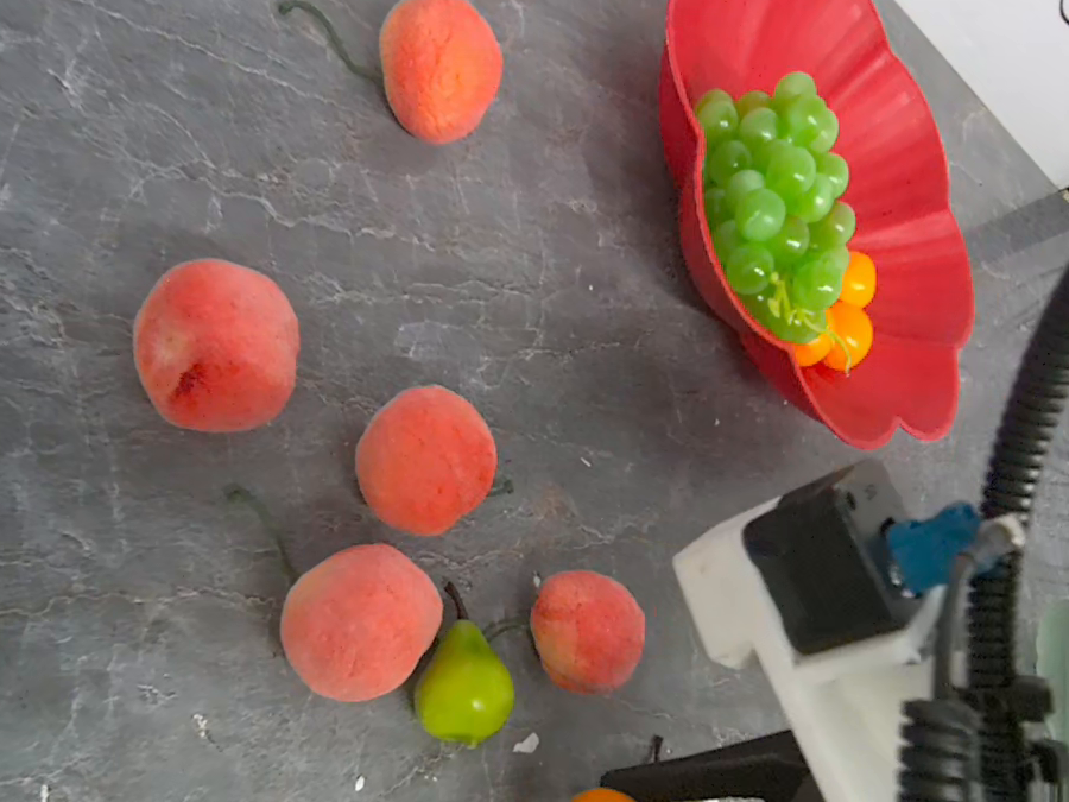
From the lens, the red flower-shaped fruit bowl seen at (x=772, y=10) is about 16.3 in away.
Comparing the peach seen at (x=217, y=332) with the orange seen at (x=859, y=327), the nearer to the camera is the peach.
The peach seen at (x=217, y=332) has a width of 1.6 in.
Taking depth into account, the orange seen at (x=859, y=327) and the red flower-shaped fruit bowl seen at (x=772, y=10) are 6.3 in apart.
